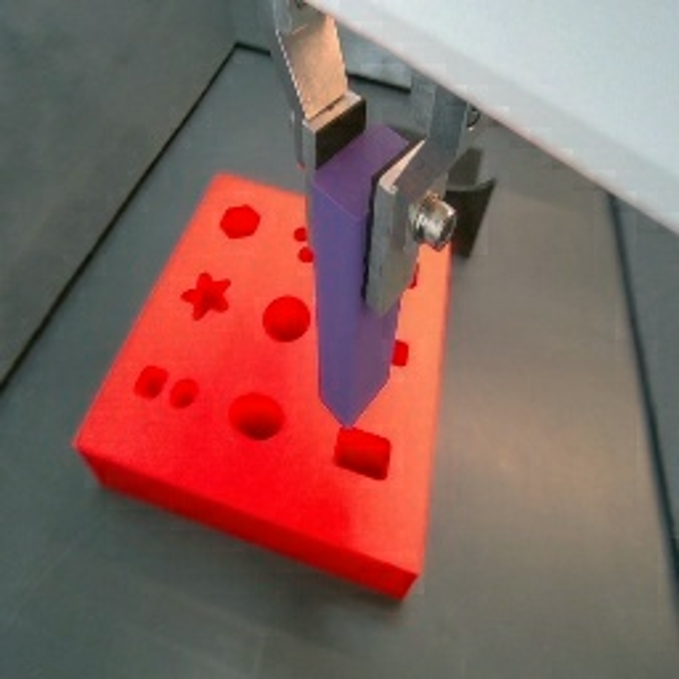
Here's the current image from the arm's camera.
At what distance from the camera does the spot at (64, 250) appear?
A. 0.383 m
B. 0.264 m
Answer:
A
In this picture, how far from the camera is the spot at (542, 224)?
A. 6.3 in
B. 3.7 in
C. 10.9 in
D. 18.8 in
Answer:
D
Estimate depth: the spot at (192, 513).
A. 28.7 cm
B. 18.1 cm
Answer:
A
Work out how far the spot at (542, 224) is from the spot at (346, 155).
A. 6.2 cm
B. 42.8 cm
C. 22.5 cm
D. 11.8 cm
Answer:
B
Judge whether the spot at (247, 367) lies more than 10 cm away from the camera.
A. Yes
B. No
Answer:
A
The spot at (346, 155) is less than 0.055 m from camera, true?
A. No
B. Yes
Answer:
A
